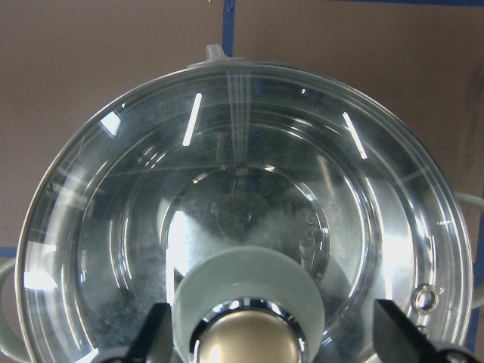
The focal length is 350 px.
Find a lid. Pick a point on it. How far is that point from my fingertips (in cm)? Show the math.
Where the fingertips would meet: pixel (270, 310), depth ≈ 16.0 cm
Lid: pixel (353, 184), depth ≈ 23.6 cm
Forward = object depth - fingertip depth = 23.6 - 16.0 = 7.6 cm
Right of the fingertips ≈ 6.1 cm
Down from the fingertips ≈ -5.6 cm
Distance = √(forward² + right² + down²) = √(7.6² + 6.1² + (-5.6)²) = 11.2 cm
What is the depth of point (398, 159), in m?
0.188
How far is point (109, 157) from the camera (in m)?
0.196
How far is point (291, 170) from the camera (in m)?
0.259
